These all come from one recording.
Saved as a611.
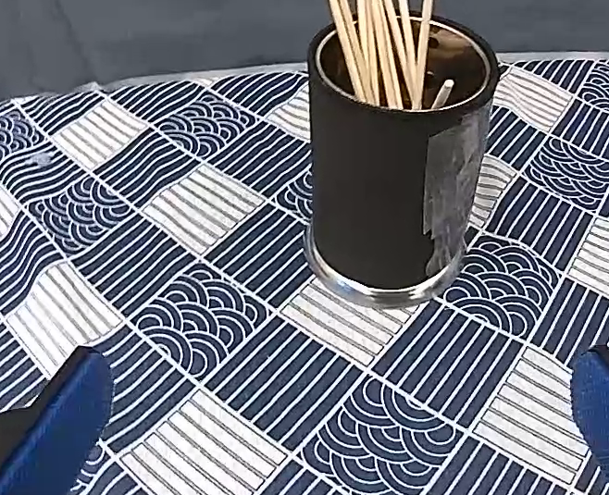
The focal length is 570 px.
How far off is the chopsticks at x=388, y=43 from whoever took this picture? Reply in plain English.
32.6 centimetres.
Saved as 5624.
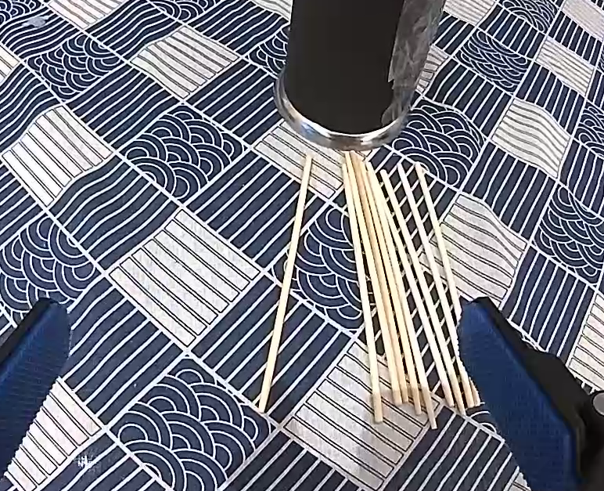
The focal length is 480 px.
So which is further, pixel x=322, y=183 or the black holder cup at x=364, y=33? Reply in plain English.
Looks like pixel x=322, y=183.
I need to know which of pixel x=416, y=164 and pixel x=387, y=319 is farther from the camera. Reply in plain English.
Pixel x=416, y=164 lies farther out.
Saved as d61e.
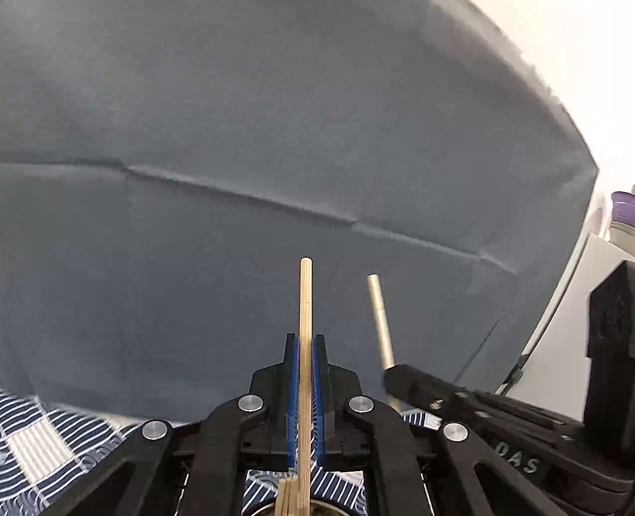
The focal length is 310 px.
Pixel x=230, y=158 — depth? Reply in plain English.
Approximately 22.6 centimetres.
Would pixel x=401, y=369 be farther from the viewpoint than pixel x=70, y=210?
no
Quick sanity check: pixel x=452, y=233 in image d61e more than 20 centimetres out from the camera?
yes
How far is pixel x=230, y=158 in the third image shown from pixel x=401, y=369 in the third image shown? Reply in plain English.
That's roughly 19.4 centimetres.
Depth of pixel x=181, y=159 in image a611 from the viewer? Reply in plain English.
The camera is 48.7 centimetres from pixel x=181, y=159 in image a611.
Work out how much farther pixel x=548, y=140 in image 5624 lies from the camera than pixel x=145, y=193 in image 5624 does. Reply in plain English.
It's 6.9 centimetres deeper.
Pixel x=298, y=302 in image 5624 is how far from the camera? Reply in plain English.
Maybe 31.7 centimetres.
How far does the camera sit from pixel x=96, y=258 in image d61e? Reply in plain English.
Roughly 21.6 centimetres.
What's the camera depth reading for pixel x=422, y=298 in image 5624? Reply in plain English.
Close to 32.9 centimetres.
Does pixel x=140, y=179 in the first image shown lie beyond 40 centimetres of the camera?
yes
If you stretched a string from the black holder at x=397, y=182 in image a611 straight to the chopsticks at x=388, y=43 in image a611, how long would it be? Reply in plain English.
Best guess: 9.2 centimetres.
